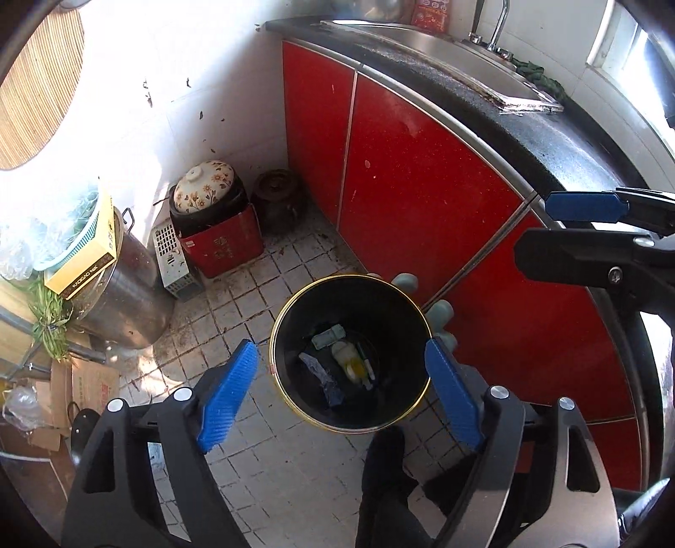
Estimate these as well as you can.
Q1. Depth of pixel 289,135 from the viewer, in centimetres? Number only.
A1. 85.7

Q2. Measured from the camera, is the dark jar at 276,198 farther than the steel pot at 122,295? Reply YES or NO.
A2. YES

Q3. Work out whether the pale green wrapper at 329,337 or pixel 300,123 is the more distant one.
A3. pixel 300,123

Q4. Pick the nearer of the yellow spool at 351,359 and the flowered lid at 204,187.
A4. yellow spool

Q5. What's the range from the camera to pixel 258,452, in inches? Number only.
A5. 26.5

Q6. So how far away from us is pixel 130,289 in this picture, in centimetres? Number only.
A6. 59.7

